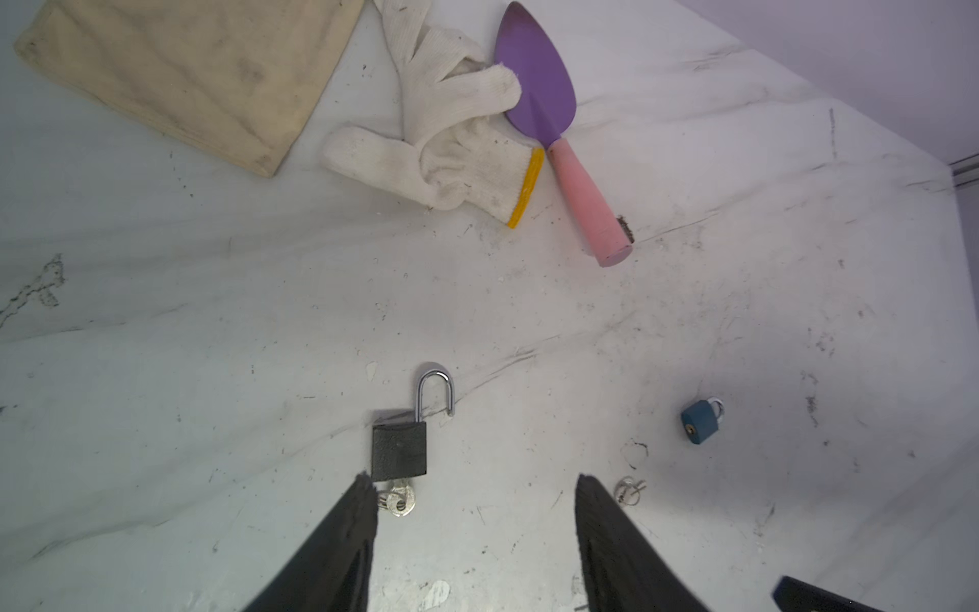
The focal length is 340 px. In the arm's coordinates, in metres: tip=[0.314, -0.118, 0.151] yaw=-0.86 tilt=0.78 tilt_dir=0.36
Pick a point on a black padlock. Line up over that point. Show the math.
Black padlock: pixel (399, 450)
Going straight down, the gripper lands at: (412, 445)
Offset right in the picture ≈ -0.008 m
Offset up in the picture ≈ -0.001 m
Picture right, in the arm's axes = (cos(yaw), sin(yaw)) = (cos(-0.86), sin(-0.86)) = (0.652, -0.758)
Picture up, in the arm's axes = (-sin(yaw), cos(yaw)) = (0.758, 0.652)
Move = offset right · picture right + offset up · picture up = -0.008 · (0.652, -0.758) + (-0.001) · (0.758, 0.652) = (-0.006, 0.005) m
Target = tip + move = (0.314, -0.118) + (-0.006, 0.005) = (0.308, -0.113) m
Distance to move = √((-0.006)² + 0.005²) = 0.008 m
Already lined up (within 0.02 m)? 0.008 < 0.02, so yes
